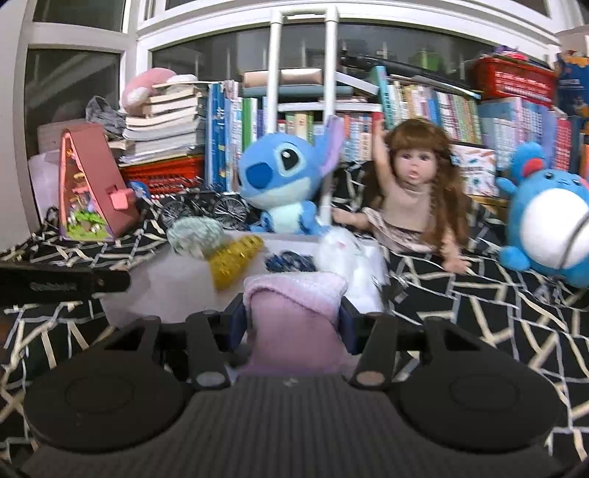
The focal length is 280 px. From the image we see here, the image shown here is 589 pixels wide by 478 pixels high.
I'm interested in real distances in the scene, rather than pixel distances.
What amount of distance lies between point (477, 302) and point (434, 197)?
0.598ft

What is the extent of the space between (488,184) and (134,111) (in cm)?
82.2

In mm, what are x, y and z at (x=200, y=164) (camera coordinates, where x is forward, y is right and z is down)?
(546, -192, -150)

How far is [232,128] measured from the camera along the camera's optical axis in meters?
0.520

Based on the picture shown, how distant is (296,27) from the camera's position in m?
0.659

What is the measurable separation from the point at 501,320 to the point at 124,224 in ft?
2.244

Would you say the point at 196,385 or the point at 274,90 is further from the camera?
the point at 274,90

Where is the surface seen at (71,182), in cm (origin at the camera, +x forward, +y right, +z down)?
(44.9, -48.0, -11.5)

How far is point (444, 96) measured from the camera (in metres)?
0.469

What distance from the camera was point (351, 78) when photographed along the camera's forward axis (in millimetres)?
463

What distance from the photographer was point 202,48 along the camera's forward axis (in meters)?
0.730

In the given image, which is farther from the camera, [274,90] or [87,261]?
[274,90]

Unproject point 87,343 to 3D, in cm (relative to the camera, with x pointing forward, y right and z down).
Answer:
(22.4, -22.7, 12.1)

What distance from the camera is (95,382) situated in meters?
0.049

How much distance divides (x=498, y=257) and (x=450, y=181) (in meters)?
0.168

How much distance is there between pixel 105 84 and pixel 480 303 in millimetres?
1063

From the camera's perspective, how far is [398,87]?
483 millimetres

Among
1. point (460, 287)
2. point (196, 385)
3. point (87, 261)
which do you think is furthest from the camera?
point (87, 261)

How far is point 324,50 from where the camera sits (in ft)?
2.227

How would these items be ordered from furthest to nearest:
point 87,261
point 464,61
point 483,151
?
point 464,61 → point 483,151 → point 87,261

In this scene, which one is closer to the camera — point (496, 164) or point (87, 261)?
point (87, 261)

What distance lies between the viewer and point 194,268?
0.268 m

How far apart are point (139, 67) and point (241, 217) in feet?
2.288
